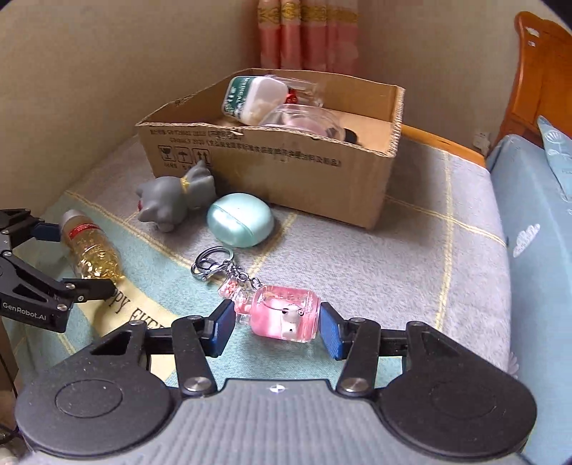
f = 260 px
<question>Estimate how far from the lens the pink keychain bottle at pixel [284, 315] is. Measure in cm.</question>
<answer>Maybe 12.9 centimetres.</answer>
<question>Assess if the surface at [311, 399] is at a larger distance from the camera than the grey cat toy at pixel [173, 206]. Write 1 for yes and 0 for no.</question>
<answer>0</answer>
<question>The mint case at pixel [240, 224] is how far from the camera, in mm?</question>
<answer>210 millimetres or so.</answer>
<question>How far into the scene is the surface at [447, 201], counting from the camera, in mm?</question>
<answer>It's about 250 millimetres away.</answer>
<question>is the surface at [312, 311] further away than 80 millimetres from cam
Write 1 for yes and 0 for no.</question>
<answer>1</answer>
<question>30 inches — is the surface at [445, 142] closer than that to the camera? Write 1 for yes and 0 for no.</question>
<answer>1</answer>
